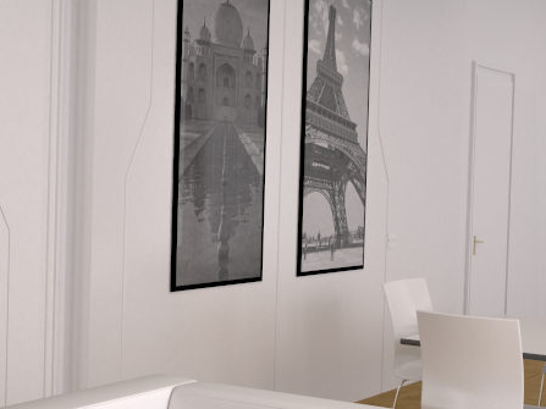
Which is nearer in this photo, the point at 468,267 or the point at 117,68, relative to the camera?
the point at 117,68

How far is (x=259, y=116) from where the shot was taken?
607 centimetres

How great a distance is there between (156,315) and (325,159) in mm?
1700

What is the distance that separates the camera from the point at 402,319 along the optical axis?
18.7 feet

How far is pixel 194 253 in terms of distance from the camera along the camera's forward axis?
5656mm

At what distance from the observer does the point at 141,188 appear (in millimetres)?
5325

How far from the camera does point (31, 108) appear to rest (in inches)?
195

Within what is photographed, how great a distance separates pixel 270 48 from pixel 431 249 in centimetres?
246

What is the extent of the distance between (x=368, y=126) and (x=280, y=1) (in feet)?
4.05

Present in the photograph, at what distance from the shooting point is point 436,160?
26.1 ft

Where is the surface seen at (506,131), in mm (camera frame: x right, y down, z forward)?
(2042, -644, 9352)

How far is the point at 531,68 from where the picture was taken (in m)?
9.84

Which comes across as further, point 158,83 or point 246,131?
point 246,131

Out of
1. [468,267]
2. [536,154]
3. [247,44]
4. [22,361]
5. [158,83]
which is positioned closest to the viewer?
[22,361]

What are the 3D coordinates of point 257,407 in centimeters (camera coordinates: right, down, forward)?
(-4, 58, 309)

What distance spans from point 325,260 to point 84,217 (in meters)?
2.01

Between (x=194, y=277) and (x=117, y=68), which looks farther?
(x=194, y=277)

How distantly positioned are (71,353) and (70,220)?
2.03 feet

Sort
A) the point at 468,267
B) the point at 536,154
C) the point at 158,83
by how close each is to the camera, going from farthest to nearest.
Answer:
the point at 536,154 → the point at 468,267 → the point at 158,83

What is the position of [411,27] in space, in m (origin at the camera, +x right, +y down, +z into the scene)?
(0.96, -1.24, 7.52)

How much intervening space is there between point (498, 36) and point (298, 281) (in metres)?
3.76

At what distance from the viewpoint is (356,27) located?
22.6 feet

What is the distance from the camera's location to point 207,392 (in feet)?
10.5
